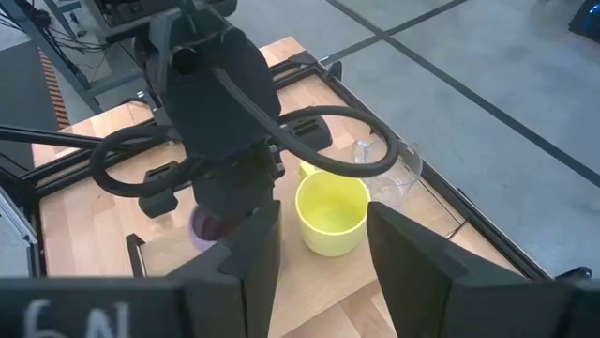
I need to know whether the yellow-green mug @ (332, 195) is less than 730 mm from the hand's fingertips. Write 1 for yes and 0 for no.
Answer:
1
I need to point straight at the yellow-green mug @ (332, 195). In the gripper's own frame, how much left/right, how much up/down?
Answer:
35 mm right, 126 mm down
